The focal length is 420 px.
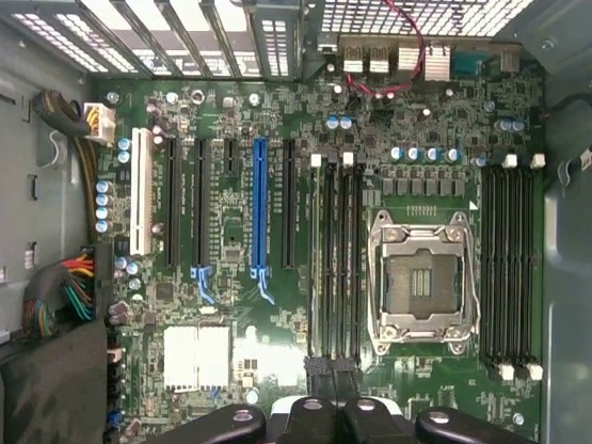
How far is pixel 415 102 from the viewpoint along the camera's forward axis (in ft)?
1.00

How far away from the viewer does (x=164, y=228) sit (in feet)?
0.98

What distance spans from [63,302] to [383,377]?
0.736 ft

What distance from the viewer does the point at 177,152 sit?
0.983 feet

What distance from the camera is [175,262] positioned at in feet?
0.99

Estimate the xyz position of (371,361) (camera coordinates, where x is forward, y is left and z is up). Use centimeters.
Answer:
(30.5, -5.5, -10.1)

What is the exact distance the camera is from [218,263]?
30.5 cm

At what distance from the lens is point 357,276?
0.995ft

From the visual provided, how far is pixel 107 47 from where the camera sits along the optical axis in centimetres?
24.8

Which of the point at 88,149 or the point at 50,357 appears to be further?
the point at 88,149

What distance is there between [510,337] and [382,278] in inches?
4.13

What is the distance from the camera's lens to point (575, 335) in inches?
10.72

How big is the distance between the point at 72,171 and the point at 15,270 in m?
0.08

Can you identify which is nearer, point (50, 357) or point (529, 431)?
point (50, 357)

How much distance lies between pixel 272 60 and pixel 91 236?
0.582 feet

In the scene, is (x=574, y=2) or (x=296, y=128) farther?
(x=296, y=128)

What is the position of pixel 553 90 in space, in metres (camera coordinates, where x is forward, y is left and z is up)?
(0.291, -0.185, 0.095)
